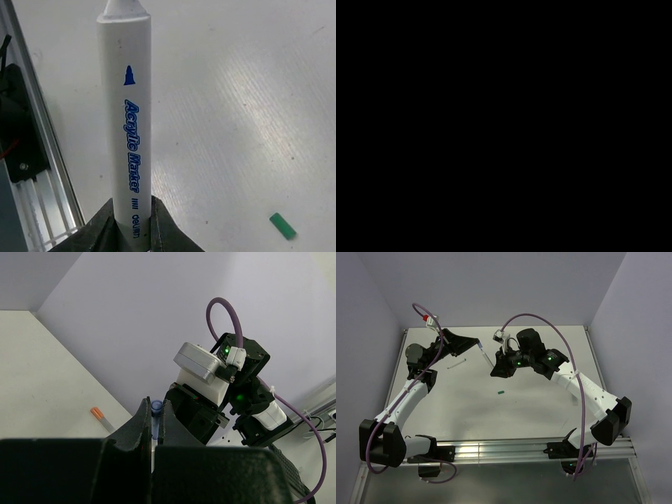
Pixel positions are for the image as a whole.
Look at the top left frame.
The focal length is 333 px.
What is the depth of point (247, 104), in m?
0.417
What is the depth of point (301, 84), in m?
0.398
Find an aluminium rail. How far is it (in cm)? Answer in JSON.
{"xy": [46, 208], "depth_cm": 49.3}
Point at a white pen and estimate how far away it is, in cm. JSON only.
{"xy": [128, 132], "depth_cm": 9.1}
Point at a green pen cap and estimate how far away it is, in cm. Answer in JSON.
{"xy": [283, 226], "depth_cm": 37.5}
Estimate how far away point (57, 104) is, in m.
0.524
